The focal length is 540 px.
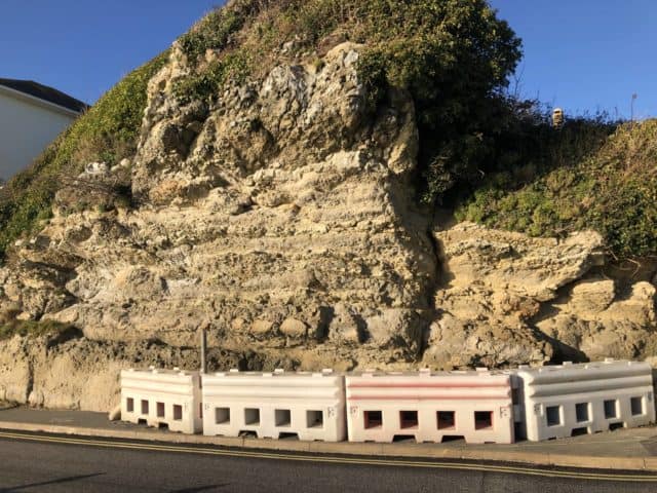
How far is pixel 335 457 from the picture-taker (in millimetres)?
6938

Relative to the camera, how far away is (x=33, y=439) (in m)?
8.74

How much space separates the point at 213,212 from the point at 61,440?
508 centimetres

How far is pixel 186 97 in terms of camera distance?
448 inches

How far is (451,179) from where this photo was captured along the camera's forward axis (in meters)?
10.5

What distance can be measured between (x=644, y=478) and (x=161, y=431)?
6.58 m

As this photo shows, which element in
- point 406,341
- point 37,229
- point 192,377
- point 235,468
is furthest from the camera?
point 37,229

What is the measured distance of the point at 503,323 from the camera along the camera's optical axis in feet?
32.3

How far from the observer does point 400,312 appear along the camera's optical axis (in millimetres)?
9914

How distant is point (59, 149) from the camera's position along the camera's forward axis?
1692cm

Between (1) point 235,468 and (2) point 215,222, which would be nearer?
(1) point 235,468

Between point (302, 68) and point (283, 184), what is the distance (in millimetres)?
2309

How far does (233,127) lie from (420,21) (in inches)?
173

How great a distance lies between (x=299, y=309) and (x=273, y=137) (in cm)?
343

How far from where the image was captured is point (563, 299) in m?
10.2

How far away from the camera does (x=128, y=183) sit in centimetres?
1262

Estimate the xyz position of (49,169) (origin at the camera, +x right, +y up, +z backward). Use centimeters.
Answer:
(-820, 225, -1581)

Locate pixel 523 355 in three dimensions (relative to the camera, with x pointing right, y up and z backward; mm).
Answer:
(3364, -1890, -9297)

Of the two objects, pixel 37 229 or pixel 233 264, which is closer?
pixel 233 264

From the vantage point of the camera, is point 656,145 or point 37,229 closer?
point 656,145

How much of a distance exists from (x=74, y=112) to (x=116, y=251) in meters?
16.1

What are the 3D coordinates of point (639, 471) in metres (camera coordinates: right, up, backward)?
(3.45, -2.50, -5.97)

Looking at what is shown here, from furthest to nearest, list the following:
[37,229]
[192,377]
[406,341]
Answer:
[37,229] → [406,341] → [192,377]
